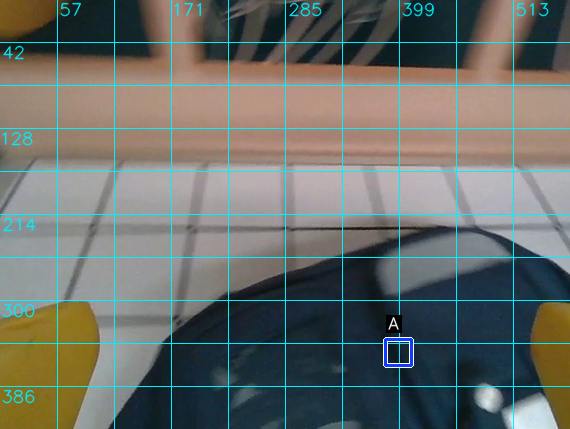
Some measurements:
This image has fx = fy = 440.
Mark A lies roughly 8.5 inches from the fingertips.
